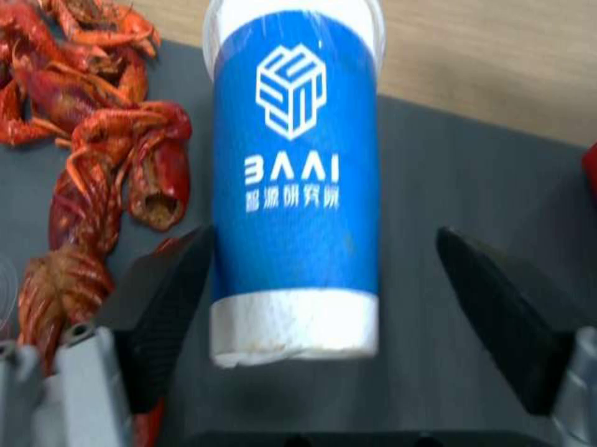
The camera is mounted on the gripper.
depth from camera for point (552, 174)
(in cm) Roughly 21.8 centimeters.
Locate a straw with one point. I don't see a straw.
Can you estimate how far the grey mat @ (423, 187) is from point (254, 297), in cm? Roughly 14.0 centimeters.
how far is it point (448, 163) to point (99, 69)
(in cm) Roughly 23.1 centimeters.
